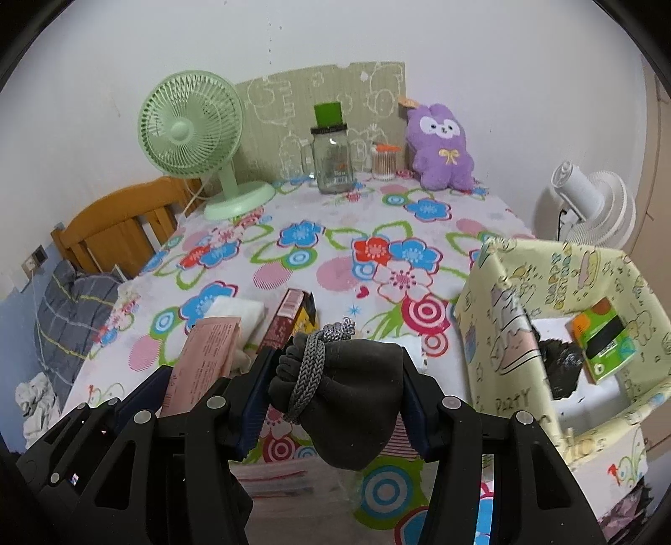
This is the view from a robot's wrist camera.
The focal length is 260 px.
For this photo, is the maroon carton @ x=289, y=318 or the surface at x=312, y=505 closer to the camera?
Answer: surface at x=312, y=505
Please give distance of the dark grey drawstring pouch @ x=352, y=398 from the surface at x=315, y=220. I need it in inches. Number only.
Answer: 14.8
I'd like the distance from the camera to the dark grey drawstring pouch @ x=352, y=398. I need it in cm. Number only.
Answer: 8.4
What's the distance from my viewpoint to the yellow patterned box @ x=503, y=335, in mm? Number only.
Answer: 123
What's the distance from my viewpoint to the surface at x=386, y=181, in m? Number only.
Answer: 0.532
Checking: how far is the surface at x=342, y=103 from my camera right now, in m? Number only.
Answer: 0.489
